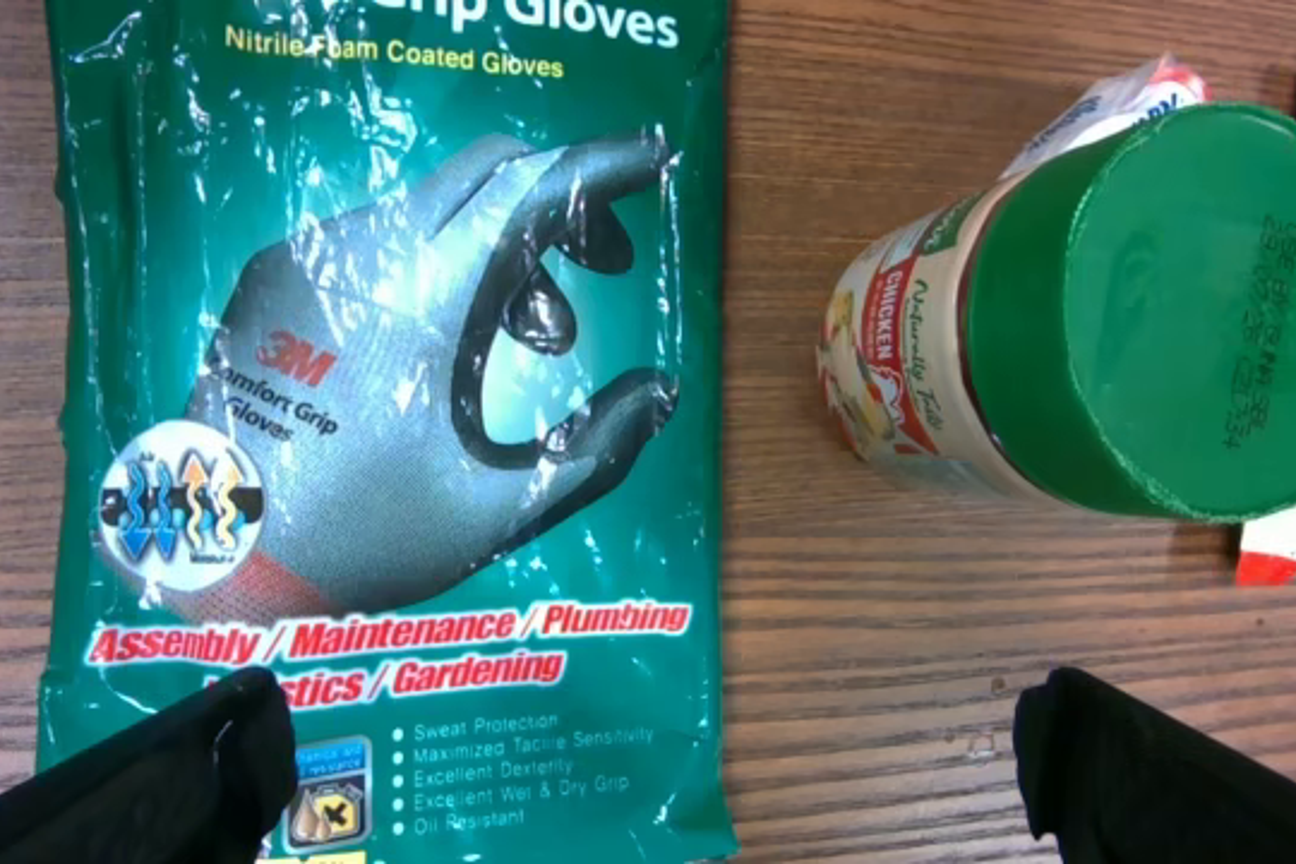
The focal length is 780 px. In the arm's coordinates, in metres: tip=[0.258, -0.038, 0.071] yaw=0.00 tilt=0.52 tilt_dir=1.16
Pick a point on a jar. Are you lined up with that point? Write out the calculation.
Jar: at (1110, 337)
Where the gripper would land: (585, 597)
Gap right in the image ≈ 0.070 m
Gap up in the image ≈ 0.049 m
Image right, in the arm's axes = (cos(yaw), sin(yaw)) = (cos(0.00), sin(0.00)) = (1.000, 0.000)
Image up, in the arm's axes = (-sin(yaw), cos(yaw)) = (0.000, 1.000)
Move = gap right × image right + gap up × image up = 0.070 × (1.000, 0.000) + 0.049 × (0.000, 1.000) = (0.070, 0.049) m
Target = tip + move = (0.258, -0.038) + (0.070, 0.049) = (0.328, 0.011) m
Length of the move = √(0.070² + 0.049²) = 0.085 m
Lined up (within 0.02 m)? 0.085 ≥ 0.02, so no
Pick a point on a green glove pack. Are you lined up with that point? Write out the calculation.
Green glove pack: at (390, 188)
Where the gripper would land: (585, 597)
Gap right in the image ≈ -0.041 m
Gap up in the image ≈ 0.083 m
Image right, in the arm's axes = (cos(yaw), sin(yaw)) = (cos(0.00), sin(0.00)) = (1.000, 0.000)
Image up, in the arm's axes = (-sin(yaw), cos(yaw)) = (0.000, 1.000)
Move = gap right × image right + gap up × image up = -0.041 × (1.000, 0.000) + 0.083 × (0.000, 1.000) = (-0.041, 0.083) m
Target = tip + move = (0.258, -0.038) + (-0.041, 0.083) = (0.217, 0.045) m
Length of the move = √((-0.041)² + 0.083²) = 0.093 m
Lined up (within 0.02 m)? 0.093 ≥ 0.02, so no
